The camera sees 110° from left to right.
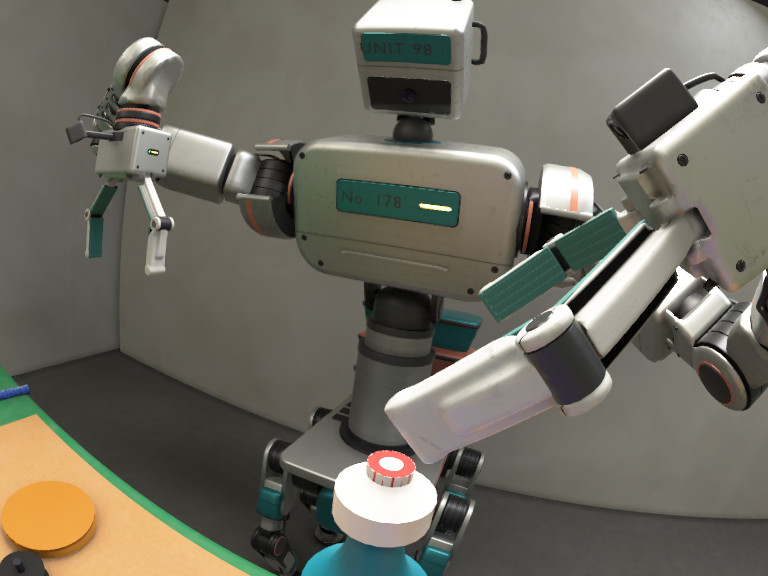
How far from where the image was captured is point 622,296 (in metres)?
0.097

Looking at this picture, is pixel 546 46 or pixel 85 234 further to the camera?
pixel 85 234

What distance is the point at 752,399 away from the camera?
0.267 metres

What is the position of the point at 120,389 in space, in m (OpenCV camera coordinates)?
(-1.427, 0.550, 1.788)

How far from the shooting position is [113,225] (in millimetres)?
2099

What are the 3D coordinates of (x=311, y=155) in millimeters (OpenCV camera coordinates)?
(-125, -228, 654)

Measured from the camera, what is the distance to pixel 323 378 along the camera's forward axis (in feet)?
5.691

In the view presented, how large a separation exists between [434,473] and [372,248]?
0.458m

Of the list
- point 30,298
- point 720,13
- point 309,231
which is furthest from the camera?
point 30,298

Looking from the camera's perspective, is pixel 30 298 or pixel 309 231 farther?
pixel 30 298

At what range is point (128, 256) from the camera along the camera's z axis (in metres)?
2.118

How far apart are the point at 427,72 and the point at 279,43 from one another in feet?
4.991

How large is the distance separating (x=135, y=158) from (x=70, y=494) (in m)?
0.376

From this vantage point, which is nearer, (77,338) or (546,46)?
(546,46)

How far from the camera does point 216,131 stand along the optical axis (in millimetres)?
1807

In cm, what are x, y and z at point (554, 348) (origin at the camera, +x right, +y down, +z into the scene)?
(4.1, 1.5, 9.0)

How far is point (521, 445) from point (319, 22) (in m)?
2.081

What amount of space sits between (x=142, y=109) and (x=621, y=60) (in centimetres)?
160.9

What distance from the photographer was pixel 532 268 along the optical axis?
248 mm

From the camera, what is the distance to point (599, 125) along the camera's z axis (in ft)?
4.139

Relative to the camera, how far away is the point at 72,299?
6.185ft

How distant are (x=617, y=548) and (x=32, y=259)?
3.078 metres

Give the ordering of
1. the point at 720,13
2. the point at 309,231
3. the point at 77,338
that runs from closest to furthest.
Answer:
the point at 309,231 < the point at 720,13 < the point at 77,338
